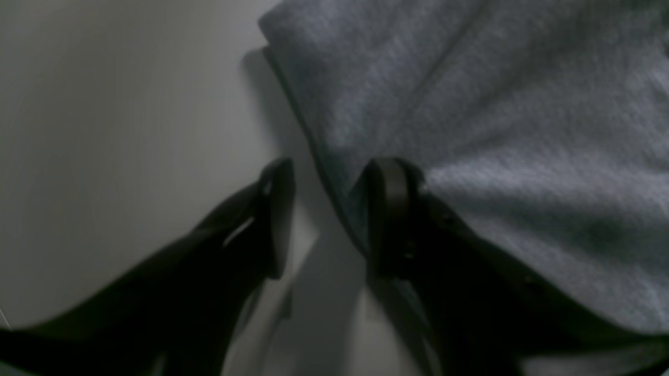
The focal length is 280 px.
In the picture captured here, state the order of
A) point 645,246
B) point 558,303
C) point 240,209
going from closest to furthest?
point 558,303, point 240,209, point 645,246

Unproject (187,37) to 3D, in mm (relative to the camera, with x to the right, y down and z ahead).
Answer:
(-68, -68, 125)

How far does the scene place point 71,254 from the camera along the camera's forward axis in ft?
0.391

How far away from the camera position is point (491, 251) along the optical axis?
0.216 ft

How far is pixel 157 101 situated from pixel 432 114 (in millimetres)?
119

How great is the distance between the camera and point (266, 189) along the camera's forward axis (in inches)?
3.45

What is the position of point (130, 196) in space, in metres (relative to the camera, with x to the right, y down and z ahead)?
(-0.090, 0.002, 0.121)

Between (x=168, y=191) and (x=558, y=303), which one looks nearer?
(x=558, y=303)

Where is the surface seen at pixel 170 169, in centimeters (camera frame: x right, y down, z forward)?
(-7.3, -0.9, 12.2)

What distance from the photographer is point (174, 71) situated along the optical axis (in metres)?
0.124

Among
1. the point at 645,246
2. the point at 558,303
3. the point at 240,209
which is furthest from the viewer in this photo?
the point at 645,246

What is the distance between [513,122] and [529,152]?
0.014 m

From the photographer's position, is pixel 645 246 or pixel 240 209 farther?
pixel 645 246

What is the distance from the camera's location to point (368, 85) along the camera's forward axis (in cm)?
11.5

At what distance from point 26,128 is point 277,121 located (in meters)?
0.109

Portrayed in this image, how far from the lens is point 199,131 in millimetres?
123

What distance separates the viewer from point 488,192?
0.113 metres

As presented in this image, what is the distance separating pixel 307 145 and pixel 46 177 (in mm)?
113

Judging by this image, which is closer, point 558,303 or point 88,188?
point 558,303

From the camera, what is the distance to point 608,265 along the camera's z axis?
0.119 meters

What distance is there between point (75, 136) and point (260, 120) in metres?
0.080

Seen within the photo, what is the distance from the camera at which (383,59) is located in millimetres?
116

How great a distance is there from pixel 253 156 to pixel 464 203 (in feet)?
0.298
